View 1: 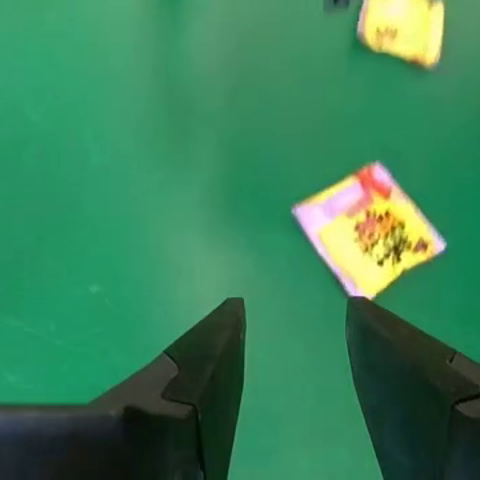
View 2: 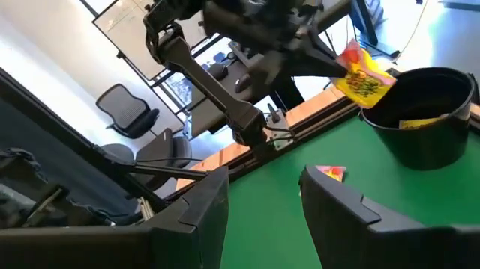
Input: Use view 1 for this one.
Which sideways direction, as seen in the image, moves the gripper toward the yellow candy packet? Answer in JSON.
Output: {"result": "right"}
